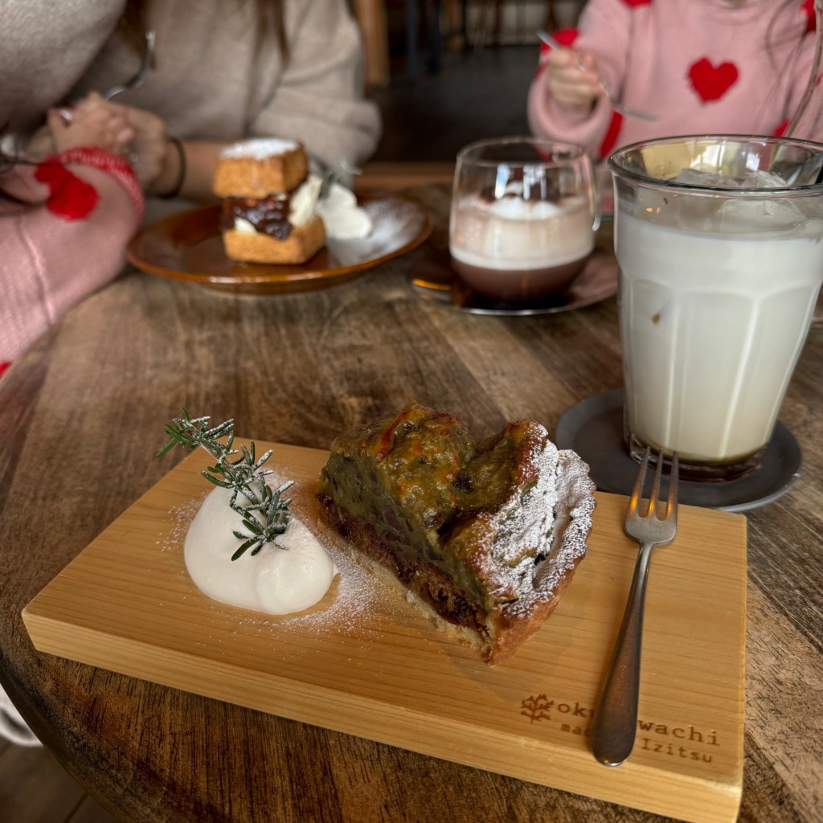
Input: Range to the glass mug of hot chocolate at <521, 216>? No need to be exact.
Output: 62 centimeters
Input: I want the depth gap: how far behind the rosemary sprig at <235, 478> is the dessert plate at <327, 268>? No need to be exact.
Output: 27 centimeters
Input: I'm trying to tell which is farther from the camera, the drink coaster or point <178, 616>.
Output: The drink coaster
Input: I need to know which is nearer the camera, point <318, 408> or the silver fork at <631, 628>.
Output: The silver fork at <631, 628>
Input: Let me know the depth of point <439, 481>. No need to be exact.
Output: 41 centimeters
